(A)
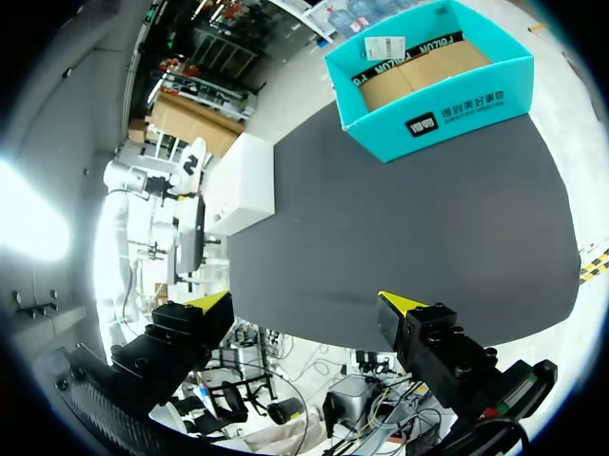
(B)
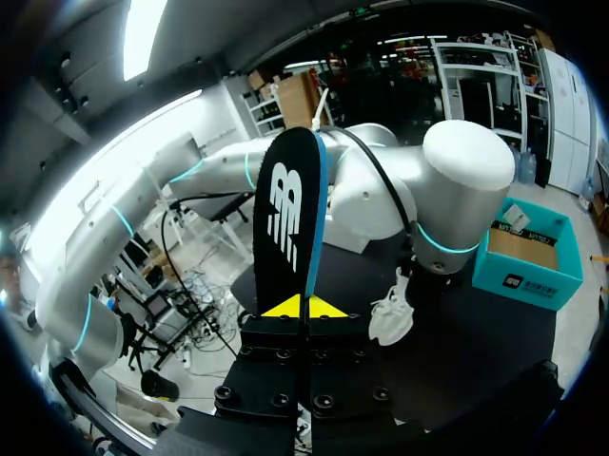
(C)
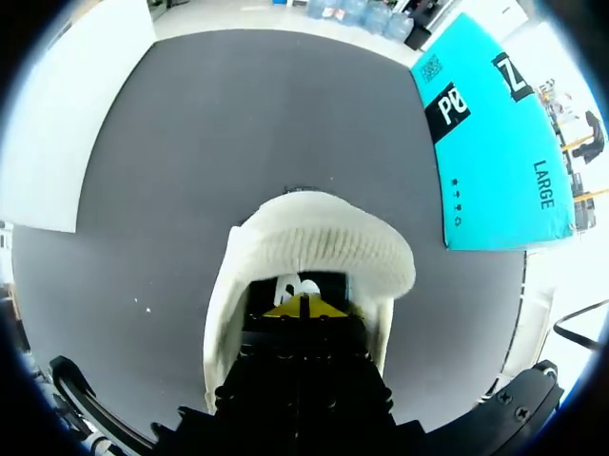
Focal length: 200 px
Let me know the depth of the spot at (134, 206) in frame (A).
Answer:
3.463 metres
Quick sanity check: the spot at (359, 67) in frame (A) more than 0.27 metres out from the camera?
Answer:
yep
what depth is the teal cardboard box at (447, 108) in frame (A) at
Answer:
0.230 metres
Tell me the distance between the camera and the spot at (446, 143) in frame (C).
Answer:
0.178 metres
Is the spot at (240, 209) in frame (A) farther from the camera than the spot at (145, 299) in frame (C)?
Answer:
yep
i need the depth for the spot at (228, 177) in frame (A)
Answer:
0.823 metres
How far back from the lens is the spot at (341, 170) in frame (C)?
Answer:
0.170 metres
